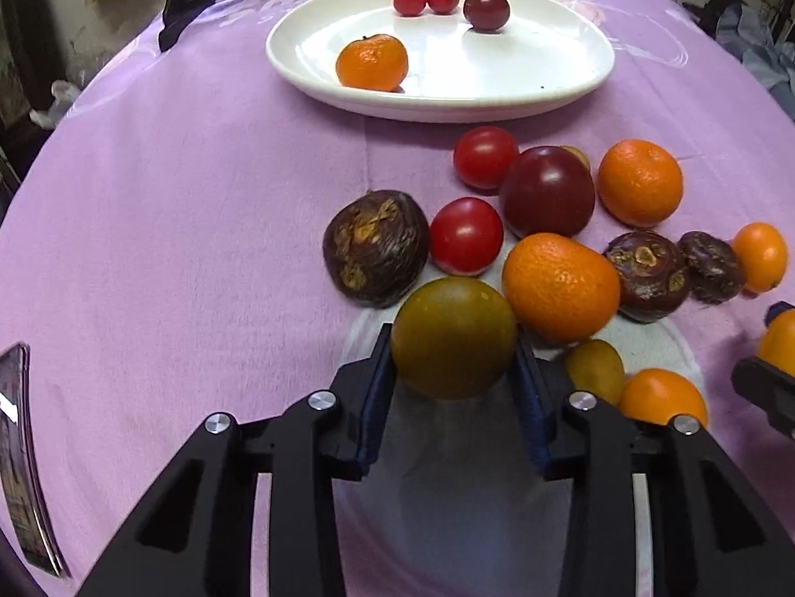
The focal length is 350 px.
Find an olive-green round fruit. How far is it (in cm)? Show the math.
Position in the image: (453, 338)
Edges: (391, 338), (517, 338)
Size in pixels = 517 − 391 = 126 px
Actual size ≈ 3.7 cm
Depth = focal length × actual size ÷ size in pixels = 350 × 3.7 ÷ 126 = 10.3 cm
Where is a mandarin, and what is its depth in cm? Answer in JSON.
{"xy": [371, 62], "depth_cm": 17.5}
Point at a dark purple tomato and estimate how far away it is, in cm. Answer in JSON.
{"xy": [547, 190], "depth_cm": 13.2}
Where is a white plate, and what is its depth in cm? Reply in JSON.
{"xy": [439, 101], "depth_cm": 15.2}
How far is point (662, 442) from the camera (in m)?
0.064
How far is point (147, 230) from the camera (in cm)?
14.5
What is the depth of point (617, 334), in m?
0.135
